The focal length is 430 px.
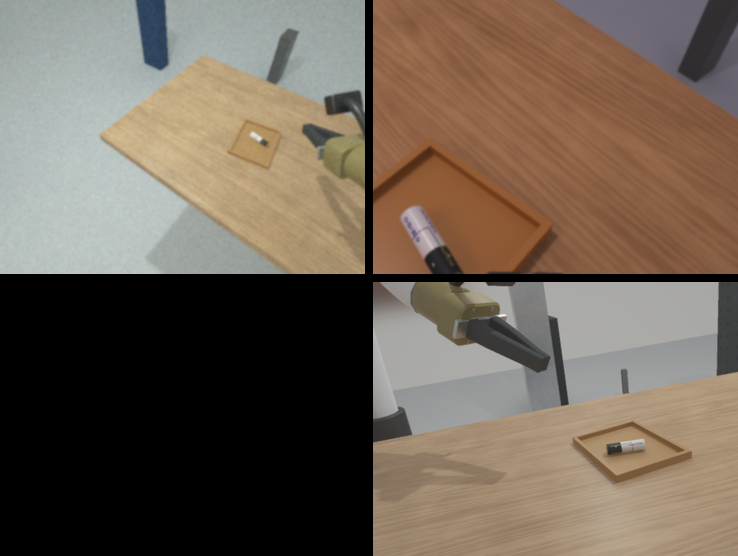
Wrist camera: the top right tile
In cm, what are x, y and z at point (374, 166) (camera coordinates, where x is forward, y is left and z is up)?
(28.2, 12.2, -2.0)

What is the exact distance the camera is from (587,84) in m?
0.365

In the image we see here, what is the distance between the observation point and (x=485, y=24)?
404 millimetres

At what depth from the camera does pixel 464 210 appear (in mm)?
266

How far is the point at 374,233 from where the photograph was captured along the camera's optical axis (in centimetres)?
24.7

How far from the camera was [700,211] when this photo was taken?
0.293 meters

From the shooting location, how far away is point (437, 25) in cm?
39.4

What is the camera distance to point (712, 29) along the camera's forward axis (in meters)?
1.495

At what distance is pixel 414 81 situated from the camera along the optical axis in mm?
342

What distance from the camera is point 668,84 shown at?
1.241ft
